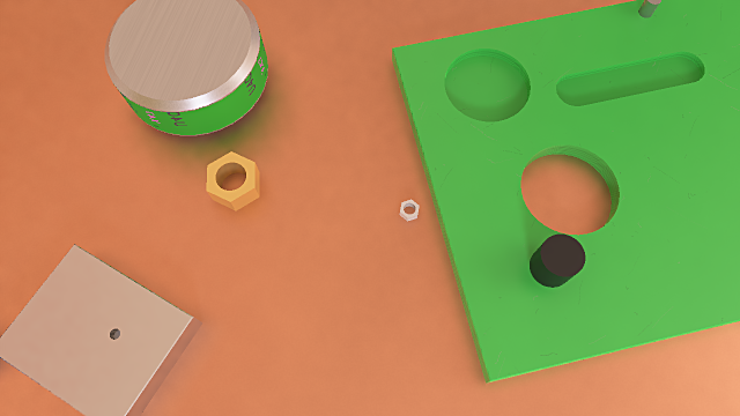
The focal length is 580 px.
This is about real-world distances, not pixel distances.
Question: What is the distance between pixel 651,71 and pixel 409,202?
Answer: 165 mm

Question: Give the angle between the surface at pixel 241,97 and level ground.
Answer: 90°

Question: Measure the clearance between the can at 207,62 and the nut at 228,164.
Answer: 21 mm

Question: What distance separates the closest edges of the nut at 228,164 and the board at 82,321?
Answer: 57 mm

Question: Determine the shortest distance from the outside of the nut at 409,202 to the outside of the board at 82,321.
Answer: 116 mm

